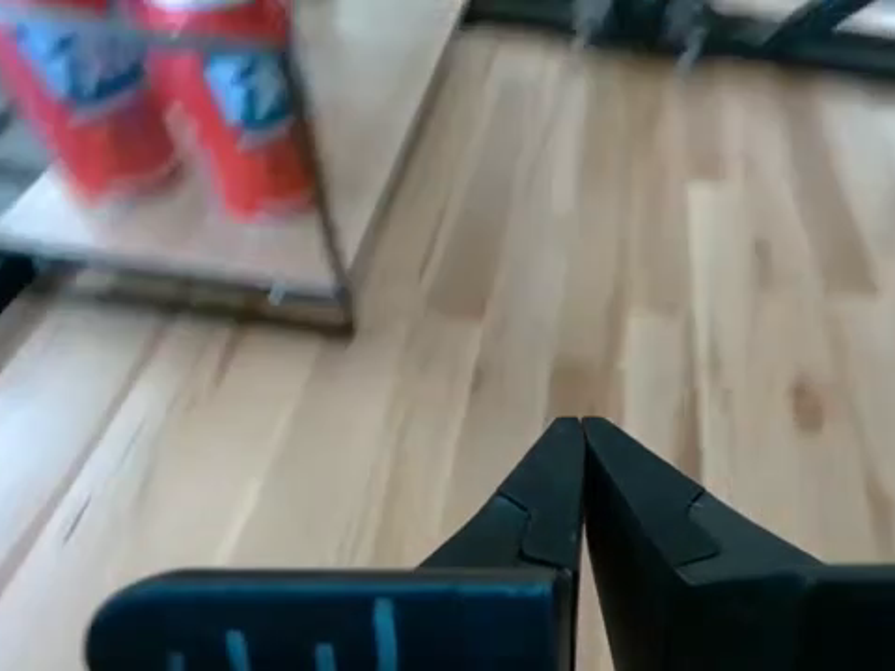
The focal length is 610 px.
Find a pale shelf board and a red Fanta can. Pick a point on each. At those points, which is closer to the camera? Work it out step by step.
Pale shelf board: pixel (371, 40), depth ≈ 48.2 cm
Red Fanta can: pixel (73, 75), depth ≈ 28.1 cm
Comparison: 28.1 < 48.2
Closer: red Fanta can
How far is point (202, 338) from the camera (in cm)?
34.7
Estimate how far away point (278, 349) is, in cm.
34.6
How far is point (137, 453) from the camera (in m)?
0.30
